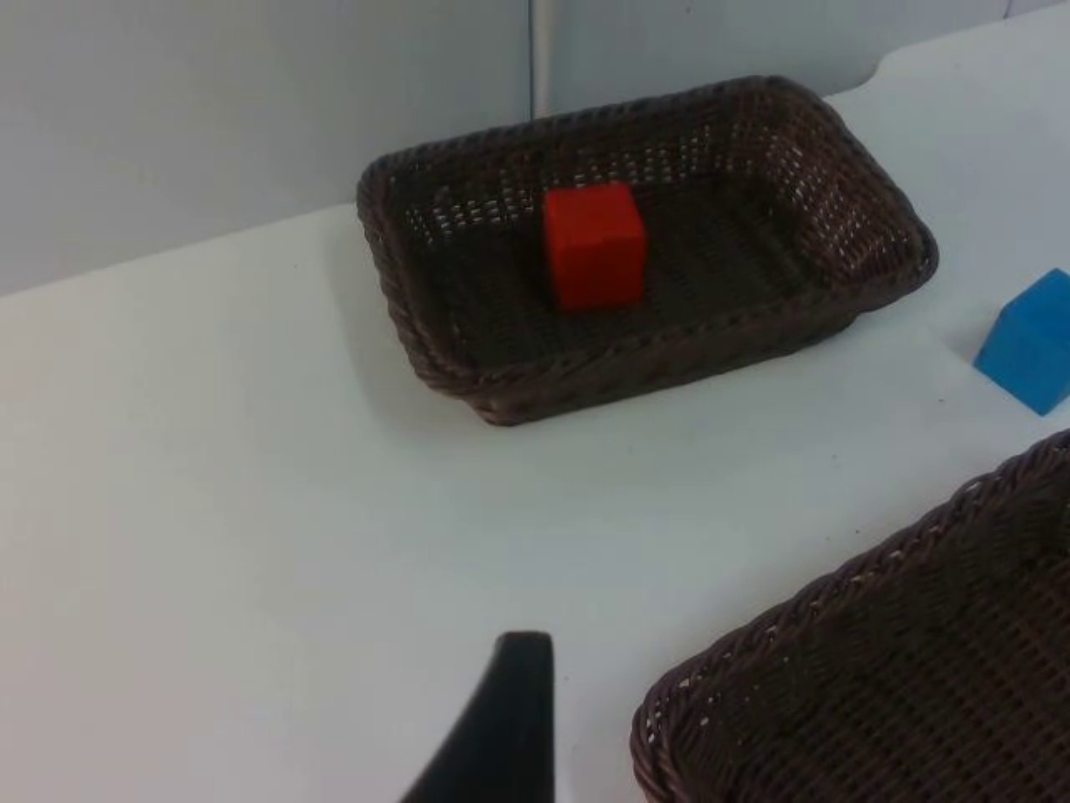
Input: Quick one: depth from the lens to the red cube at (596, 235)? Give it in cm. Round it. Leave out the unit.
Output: 56
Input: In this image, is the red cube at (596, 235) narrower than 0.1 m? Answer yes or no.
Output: Yes.
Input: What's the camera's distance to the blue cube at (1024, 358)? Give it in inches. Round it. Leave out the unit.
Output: 22
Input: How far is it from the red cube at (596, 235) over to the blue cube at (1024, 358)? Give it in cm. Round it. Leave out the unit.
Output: 24
